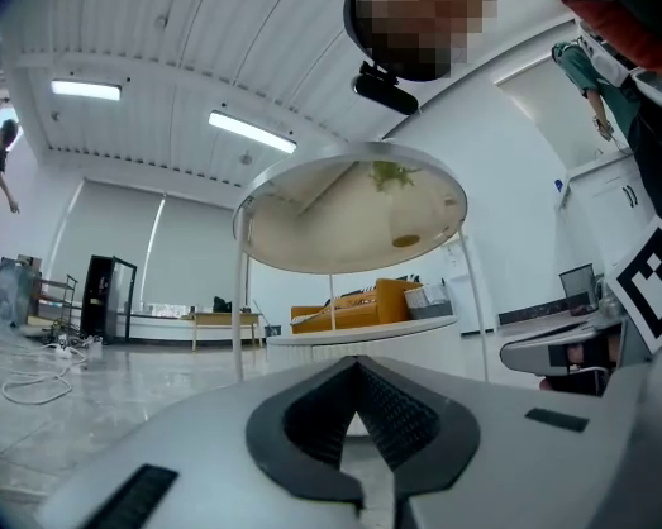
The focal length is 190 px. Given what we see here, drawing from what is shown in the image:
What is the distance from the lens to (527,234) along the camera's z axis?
1.093 meters

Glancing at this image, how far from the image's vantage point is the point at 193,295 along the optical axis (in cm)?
286.2

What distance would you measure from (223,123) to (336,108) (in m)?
1.469

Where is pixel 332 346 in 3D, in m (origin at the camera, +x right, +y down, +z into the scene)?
(0.000, 0.117, 0.262)

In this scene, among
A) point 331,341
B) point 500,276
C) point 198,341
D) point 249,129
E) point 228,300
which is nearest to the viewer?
point 331,341

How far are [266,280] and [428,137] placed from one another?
349.7 cm

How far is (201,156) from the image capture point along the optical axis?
2704 millimetres

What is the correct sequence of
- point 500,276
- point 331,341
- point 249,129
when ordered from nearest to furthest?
1. point 331,341
2. point 500,276
3. point 249,129

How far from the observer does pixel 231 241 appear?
345.5 centimetres

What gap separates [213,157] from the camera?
2777 mm

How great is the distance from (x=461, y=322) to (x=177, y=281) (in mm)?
3844

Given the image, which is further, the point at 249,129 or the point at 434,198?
the point at 249,129

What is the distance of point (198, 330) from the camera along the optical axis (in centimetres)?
258.6

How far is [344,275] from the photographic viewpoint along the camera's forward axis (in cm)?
287.9

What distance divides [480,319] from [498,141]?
2.036 m

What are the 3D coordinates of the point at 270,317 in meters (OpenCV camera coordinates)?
(-1.118, 0.958, 3.410)

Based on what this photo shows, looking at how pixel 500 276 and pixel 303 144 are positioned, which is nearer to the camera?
pixel 500 276

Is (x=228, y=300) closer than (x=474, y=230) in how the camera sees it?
No

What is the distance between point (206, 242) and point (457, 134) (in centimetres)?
410.8

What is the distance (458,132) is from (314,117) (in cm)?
190.0

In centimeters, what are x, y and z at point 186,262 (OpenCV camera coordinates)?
(-247.1, -2.7, 292.3)

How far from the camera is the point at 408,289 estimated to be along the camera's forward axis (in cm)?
161.1

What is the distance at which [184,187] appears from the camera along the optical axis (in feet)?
9.771
